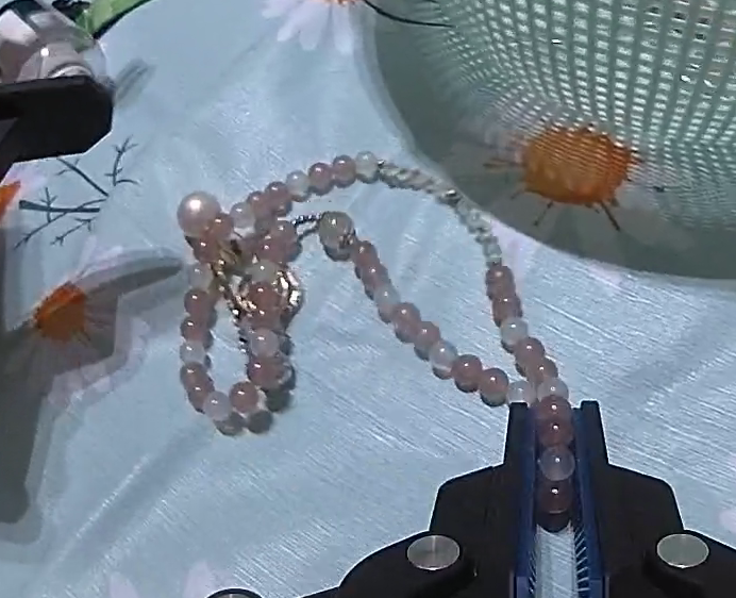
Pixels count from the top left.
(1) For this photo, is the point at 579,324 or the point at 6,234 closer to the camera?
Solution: the point at 579,324
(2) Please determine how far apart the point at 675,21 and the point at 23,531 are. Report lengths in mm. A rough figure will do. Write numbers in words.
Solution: one hundred sixty-eight millimetres
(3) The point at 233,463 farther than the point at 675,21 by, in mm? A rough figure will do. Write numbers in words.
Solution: thirty-two millimetres
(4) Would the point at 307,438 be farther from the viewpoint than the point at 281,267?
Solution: nope
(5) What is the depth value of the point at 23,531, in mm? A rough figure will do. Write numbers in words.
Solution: one hundred twenty-seven millimetres
